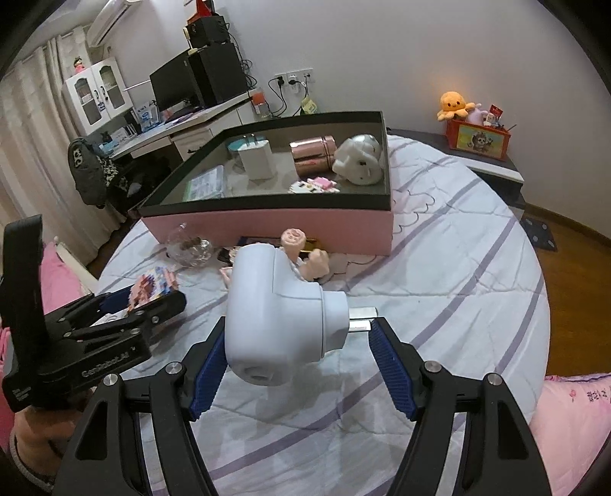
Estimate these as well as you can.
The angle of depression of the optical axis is 45 deg.
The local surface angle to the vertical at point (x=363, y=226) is 1 deg.
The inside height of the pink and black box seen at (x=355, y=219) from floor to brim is 52 millimetres.
